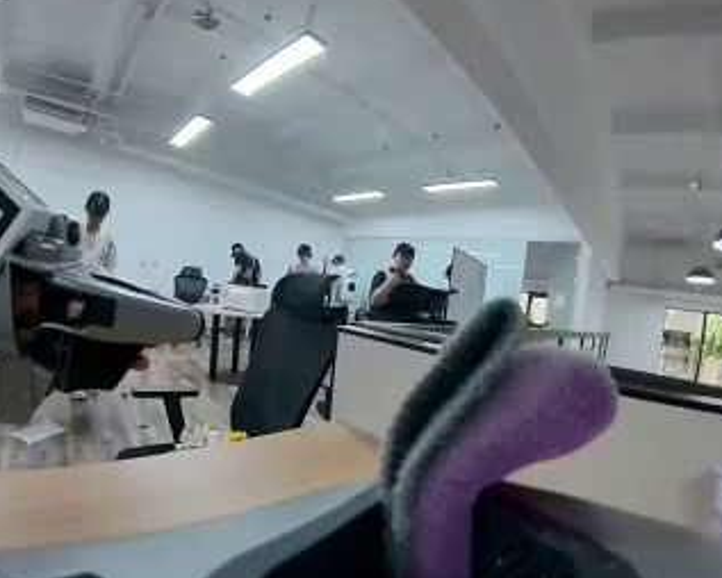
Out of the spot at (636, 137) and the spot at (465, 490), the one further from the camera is the spot at (636, 137).
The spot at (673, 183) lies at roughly 331.2 centimetres from the camera.
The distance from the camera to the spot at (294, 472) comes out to 59.4 centimetres.
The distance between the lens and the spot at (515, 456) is 7.0 centimetres.
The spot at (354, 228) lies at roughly 579.0 centimetres from the camera.
